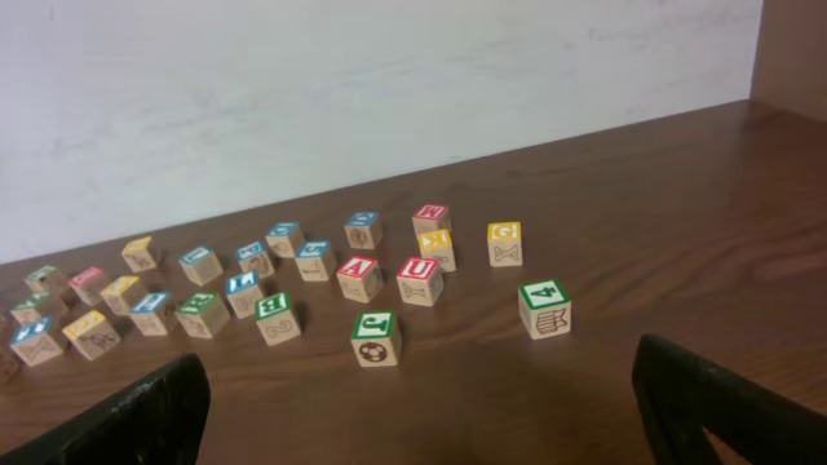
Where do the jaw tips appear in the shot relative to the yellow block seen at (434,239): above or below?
below

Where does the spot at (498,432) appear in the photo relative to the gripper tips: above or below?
below

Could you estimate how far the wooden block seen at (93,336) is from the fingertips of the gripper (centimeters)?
42.2 centimeters

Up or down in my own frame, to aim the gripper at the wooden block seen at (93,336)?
down

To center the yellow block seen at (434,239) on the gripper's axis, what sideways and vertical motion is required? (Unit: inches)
right 0.9 inches / down 4.1 inches

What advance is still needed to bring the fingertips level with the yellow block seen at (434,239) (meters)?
0.291 meters

